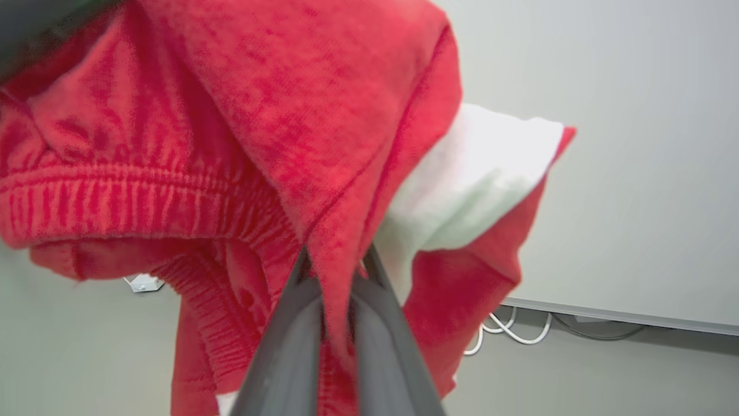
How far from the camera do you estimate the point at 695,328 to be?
2.034 ft

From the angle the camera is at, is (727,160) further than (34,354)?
No

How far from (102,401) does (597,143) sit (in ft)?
3.471

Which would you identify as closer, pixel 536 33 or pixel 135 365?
pixel 536 33

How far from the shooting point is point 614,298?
654 mm

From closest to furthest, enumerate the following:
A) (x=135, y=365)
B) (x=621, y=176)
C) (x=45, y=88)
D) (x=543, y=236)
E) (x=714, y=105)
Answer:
(x=45, y=88) → (x=714, y=105) → (x=621, y=176) → (x=543, y=236) → (x=135, y=365)

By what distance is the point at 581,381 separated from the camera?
0.645 meters

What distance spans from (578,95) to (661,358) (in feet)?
1.580

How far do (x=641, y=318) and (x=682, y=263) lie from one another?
12.3 cm

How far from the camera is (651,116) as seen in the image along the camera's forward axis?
0.515 m

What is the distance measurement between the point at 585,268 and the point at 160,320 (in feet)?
3.309

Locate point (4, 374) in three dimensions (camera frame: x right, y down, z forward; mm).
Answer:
(-951, 438, 871)

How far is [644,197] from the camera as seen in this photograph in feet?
1.851

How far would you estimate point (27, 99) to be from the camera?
0.254 feet

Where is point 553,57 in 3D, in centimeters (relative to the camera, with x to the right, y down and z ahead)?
(25.1, -20.7, 52.9)

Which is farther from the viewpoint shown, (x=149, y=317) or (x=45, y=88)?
(x=149, y=317)

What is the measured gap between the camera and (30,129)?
76mm

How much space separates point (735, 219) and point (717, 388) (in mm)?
277

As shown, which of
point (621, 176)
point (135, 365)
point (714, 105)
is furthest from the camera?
point (135, 365)

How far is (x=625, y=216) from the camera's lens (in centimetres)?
58.7

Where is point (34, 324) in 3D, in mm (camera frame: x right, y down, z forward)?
(-1038, 361, 1056)

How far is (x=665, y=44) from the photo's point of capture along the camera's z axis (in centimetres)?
47.4

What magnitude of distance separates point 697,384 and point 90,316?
4.668ft
